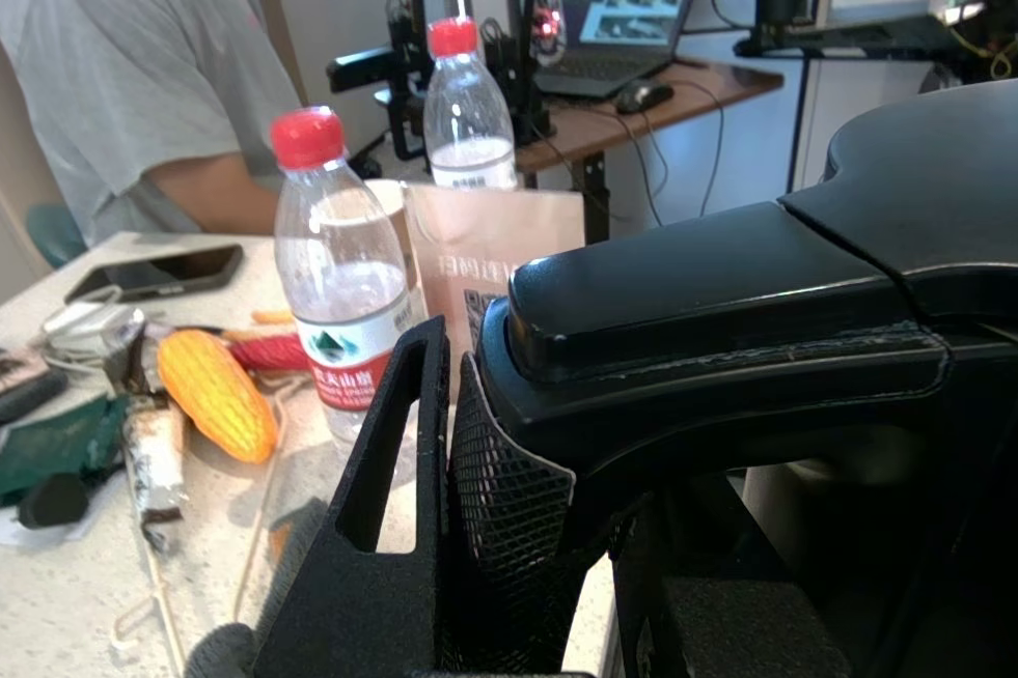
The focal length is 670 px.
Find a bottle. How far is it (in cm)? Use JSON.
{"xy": [467, 117], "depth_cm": 46.7}
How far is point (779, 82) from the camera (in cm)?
111.7
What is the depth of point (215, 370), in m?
0.45
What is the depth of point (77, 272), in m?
0.73
